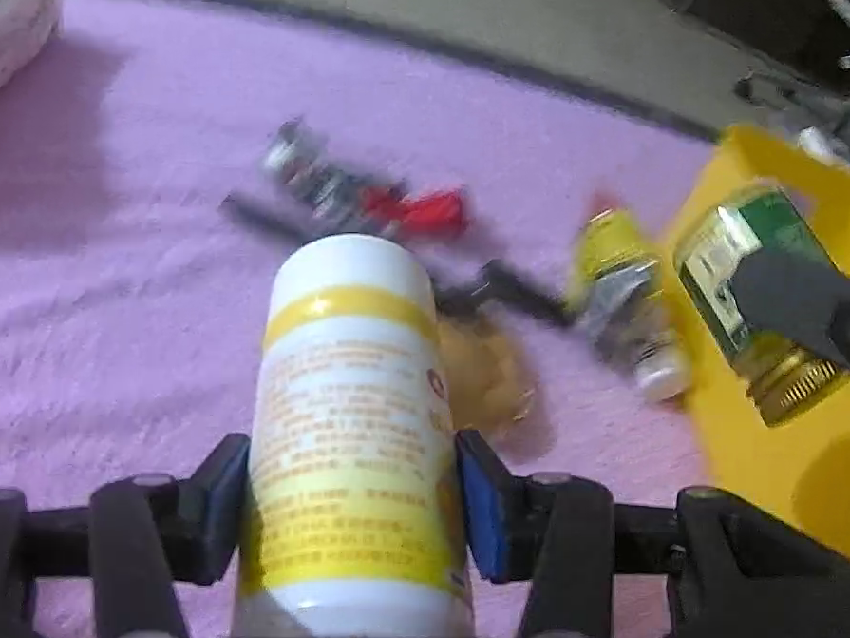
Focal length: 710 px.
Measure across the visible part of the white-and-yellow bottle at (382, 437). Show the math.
Physical size ≈ 3.8 cm
Edges: (251, 437), (453, 437)
Size in pixels = 453 − 251 = 202 px
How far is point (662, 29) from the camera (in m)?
1.99
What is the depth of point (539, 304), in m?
0.37
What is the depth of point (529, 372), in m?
0.35
